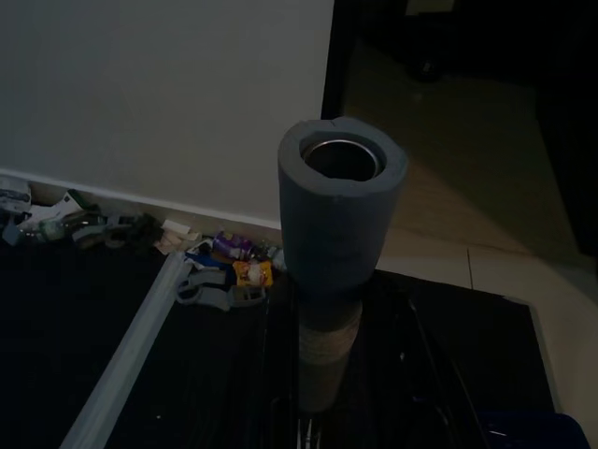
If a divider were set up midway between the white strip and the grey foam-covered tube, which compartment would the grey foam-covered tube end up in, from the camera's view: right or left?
right
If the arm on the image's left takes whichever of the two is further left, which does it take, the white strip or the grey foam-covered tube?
the white strip
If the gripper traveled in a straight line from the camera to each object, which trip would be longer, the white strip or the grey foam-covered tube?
the white strip
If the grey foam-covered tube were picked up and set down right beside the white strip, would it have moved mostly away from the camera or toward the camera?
away from the camera
